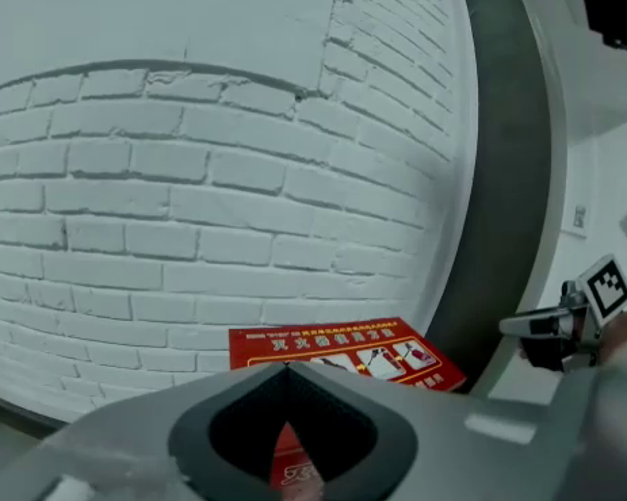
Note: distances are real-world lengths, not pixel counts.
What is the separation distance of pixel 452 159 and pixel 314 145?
38.7 centimetres

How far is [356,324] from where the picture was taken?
15.00 inches

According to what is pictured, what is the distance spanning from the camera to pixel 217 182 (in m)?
0.280

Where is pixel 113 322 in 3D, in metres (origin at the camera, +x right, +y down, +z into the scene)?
(-0.360, 0.135, 0.253)

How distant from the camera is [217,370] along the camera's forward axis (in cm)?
36.1

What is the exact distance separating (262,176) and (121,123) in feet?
0.784

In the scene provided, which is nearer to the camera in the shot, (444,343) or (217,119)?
(217,119)

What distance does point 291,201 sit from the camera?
1.104ft

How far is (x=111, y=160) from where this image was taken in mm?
202

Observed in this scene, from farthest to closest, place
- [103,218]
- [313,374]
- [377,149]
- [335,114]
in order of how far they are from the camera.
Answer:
[377,149]
[335,114]
[103,218]
[313,374]

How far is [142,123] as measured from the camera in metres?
0.209

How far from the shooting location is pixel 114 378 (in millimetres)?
268

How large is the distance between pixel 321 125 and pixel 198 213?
252 mm

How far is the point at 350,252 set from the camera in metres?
0.411

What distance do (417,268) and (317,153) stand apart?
378mm

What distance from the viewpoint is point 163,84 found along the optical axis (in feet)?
0.670

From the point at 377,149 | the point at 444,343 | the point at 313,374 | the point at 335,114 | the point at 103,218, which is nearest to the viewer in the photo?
the point at 313,374

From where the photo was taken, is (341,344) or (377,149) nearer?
(341,344)

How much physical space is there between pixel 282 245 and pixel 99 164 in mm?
330

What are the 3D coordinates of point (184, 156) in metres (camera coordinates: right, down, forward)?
(-0.185, -0.143, 0.250)

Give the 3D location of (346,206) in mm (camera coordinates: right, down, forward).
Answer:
(61, -82, 380)

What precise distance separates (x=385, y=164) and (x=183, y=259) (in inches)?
16.25

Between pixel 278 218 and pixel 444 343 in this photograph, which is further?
pixel 444 343
